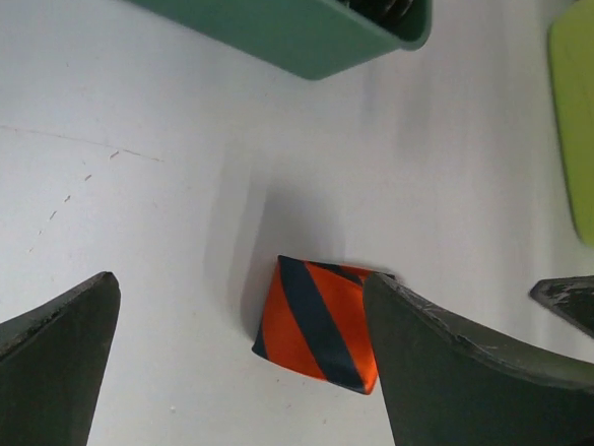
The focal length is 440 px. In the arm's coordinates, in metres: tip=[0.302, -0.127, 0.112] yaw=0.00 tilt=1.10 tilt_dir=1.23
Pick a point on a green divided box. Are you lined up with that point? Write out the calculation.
Green divided box: at (286, 24)
Going straight down, the gripper lands at: (133, 283)
Error right in the picture ≈ 0.065 m
Error up in the picture ≈ 0.142 m
Picture right, in the arm's axes = (cos(yaw), sin(yaw)) = (cos(0.00), sin(0.00)) = (1.000, 0.000)
Picture up, in the arm's axes = (-sin(yaw), cos(yaw)) = (0.000, 1.000)
Move = error right × picture right + error up × picture up = 0.065 × (1.000, 0.000) + 0.142 × (0.000, 1.000) = (0.065, 0.142) m
Goal = tip + move = (0.302, -0.127) + (0.065, 0.142) = (0.367, 0.015) m
Distance to move = √(0.065² + 0.142²) = 0.156 m
Lined up (within 0.02 m)? 0.156 ≥ 0.02, so no
